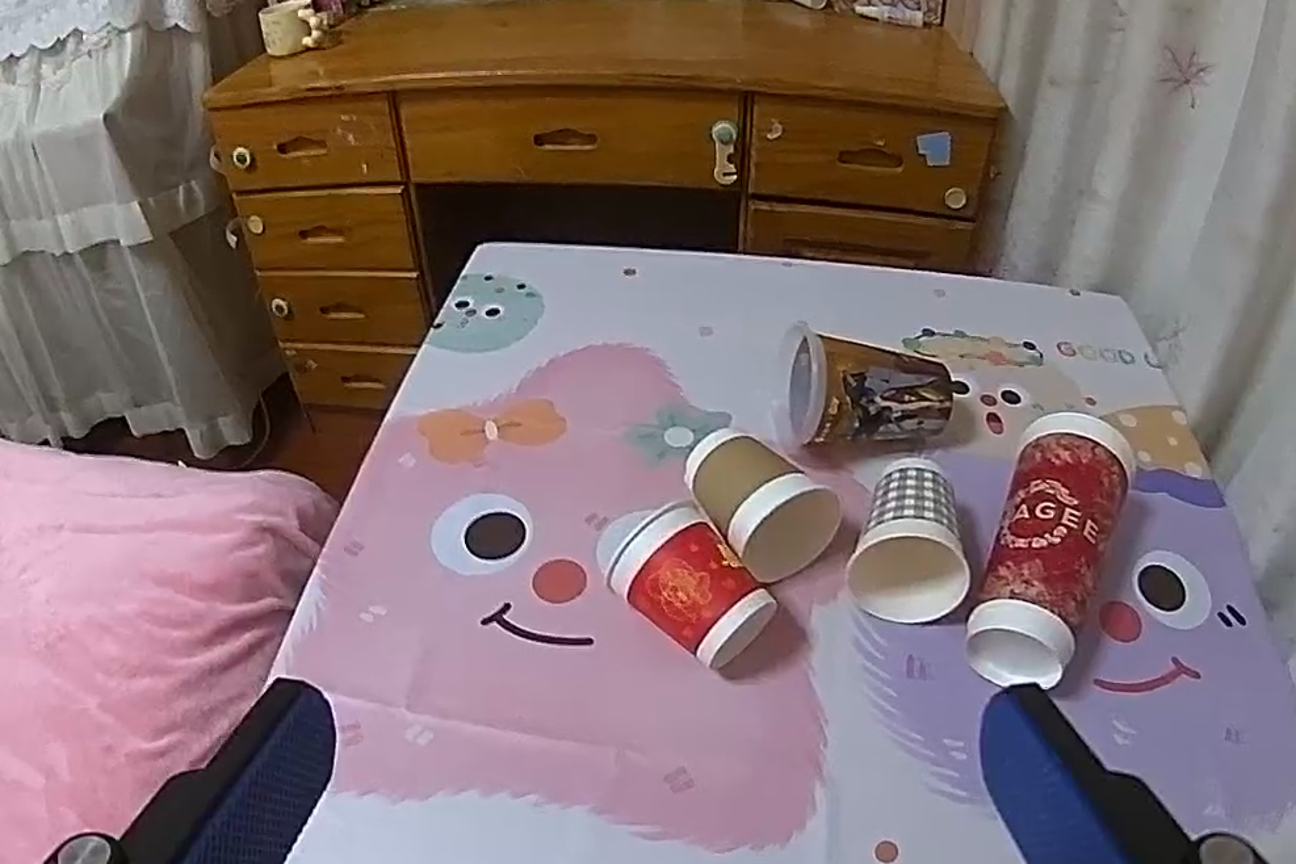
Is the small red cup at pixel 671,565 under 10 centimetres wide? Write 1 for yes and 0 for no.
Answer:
1
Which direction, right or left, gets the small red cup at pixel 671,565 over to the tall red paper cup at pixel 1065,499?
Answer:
right
